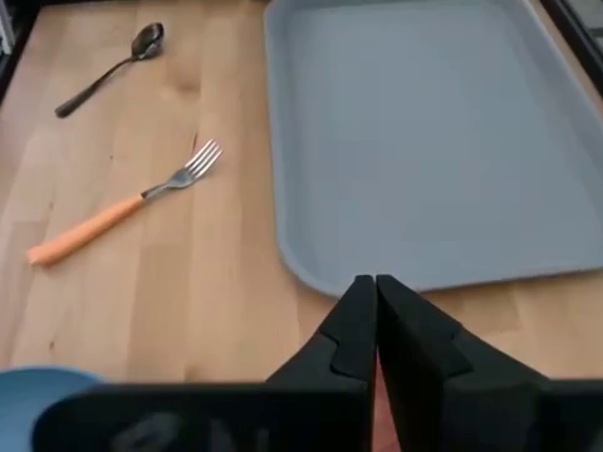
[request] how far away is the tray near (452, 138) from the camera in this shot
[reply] 43.9cm
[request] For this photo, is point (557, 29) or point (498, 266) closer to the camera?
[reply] point (498, 266)
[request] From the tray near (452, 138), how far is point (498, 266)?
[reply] 15.5cm
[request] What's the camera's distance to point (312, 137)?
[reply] 45.1cm
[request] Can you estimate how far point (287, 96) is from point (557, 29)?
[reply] 38.2cm
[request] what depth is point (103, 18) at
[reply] 58.4cm
